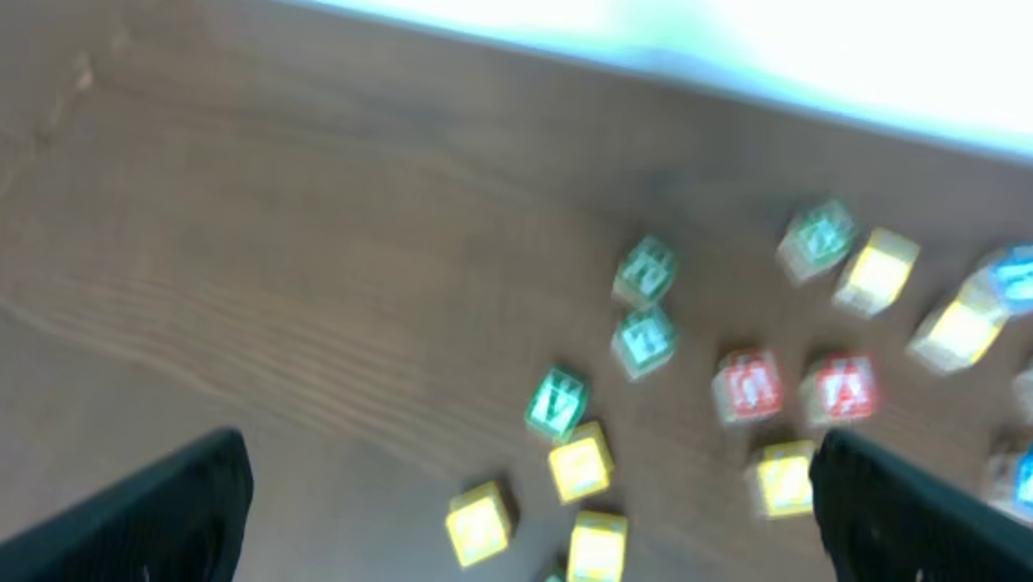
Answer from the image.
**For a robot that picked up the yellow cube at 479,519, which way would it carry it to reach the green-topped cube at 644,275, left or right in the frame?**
right

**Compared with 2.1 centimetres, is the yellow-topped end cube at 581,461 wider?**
yes

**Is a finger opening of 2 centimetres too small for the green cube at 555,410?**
yes

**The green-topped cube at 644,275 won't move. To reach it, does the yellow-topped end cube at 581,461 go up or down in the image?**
up

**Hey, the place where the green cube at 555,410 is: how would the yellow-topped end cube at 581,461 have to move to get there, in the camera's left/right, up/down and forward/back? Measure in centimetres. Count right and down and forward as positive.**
-1.5, -2.8, 1.2

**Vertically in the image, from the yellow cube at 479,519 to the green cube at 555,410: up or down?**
up

